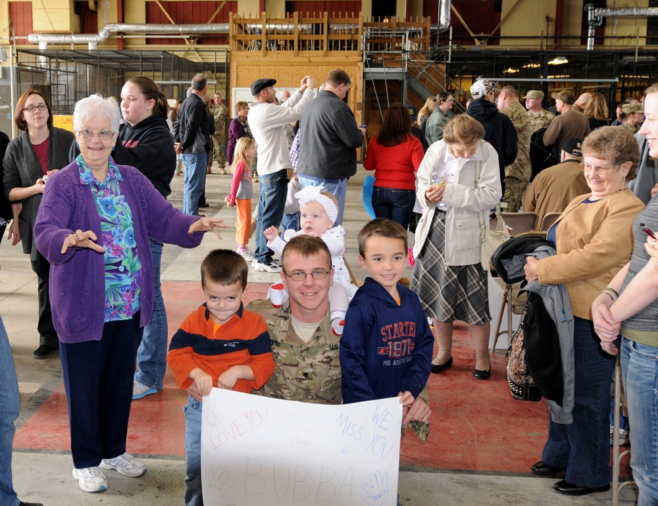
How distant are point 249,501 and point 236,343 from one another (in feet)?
1.91

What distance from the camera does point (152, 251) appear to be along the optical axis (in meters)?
3.93

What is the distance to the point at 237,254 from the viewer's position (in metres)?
2.66

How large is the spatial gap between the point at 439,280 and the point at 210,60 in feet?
74.3

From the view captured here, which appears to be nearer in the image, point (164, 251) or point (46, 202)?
point (46, 202)

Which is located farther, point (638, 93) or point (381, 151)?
point (638, 93)

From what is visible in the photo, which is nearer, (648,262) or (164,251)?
(648,262)

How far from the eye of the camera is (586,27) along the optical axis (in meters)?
24.9

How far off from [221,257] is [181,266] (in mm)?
4947

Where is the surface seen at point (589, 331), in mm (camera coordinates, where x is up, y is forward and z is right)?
(-355, 2939, 1170)

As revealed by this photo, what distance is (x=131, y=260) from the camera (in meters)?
2.86

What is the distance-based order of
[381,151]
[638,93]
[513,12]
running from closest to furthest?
[381,151]
[638,93]
[513,12]

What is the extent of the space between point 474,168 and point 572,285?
1471 millimetres

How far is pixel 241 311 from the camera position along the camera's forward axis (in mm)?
2596

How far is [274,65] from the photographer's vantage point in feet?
63.2

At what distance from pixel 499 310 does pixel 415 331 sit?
9.10 feet

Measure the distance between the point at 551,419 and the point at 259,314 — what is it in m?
1.53

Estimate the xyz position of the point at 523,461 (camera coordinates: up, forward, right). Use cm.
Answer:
(-108, 338, 101)

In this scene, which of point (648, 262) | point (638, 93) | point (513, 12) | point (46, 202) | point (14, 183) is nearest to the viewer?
point (648, 262)

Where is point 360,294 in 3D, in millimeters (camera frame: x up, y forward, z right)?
(-166, 2623, 128)

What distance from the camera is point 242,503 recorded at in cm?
229

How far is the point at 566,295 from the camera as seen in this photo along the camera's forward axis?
2.92 metres

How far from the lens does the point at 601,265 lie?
9.07 ft
